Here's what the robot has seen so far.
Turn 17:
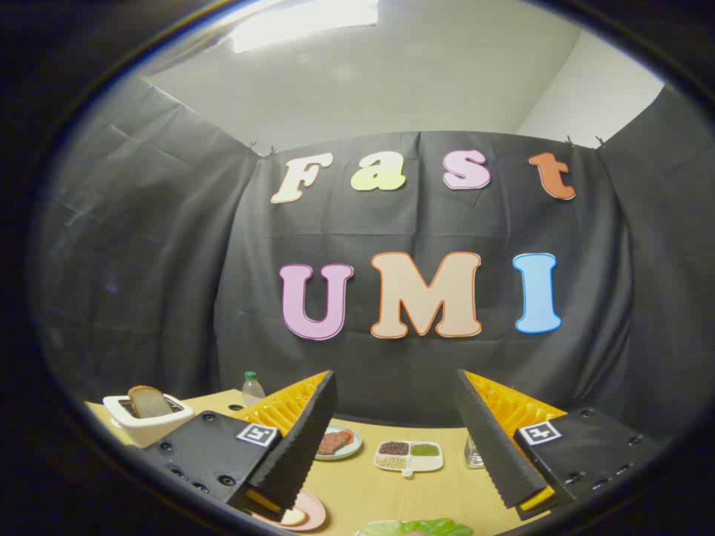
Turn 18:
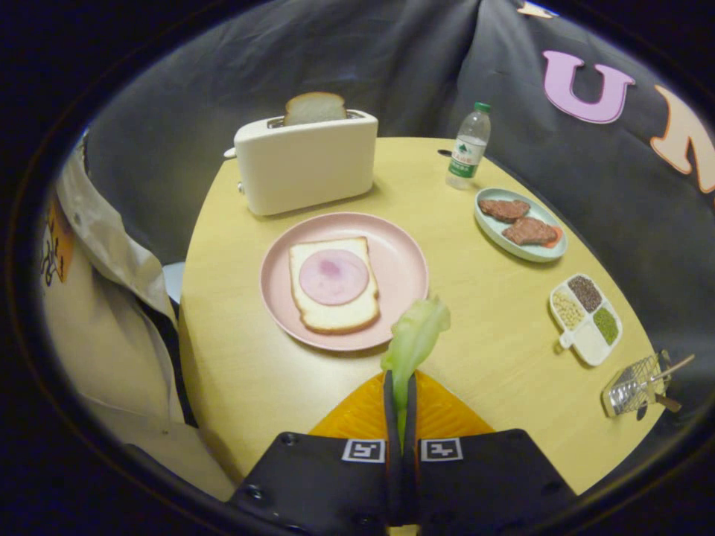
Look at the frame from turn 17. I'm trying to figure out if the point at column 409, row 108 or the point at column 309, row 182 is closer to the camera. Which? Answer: The point at column 309, row 182
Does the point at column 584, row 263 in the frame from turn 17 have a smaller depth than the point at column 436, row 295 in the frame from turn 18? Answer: No
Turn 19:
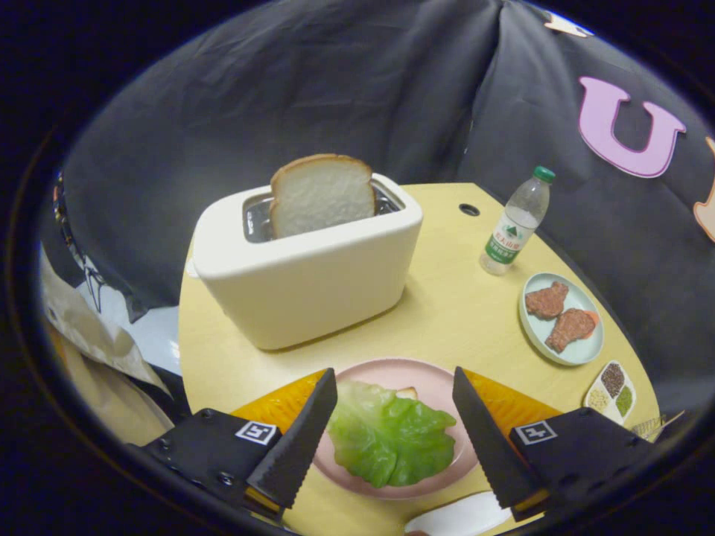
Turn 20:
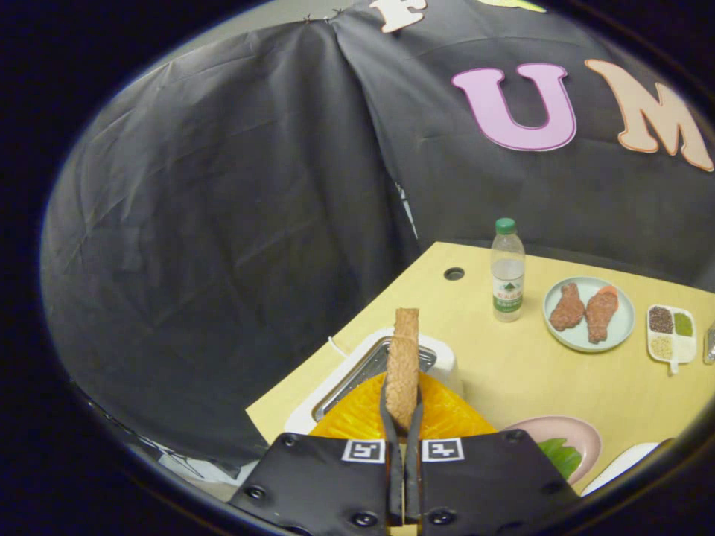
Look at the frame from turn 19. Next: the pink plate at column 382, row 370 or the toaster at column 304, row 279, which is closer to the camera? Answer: The toaster
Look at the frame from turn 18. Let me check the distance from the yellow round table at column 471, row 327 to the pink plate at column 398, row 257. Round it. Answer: ~6 inches
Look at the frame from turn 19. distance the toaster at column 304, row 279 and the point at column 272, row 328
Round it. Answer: ~3 inches
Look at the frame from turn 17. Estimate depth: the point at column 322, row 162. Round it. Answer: ~42 inches
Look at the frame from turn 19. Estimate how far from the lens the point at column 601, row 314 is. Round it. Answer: ~12 inches
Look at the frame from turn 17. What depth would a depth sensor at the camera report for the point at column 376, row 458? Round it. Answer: ~16 inches
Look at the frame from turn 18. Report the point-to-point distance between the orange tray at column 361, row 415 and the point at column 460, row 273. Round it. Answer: ~11 inches
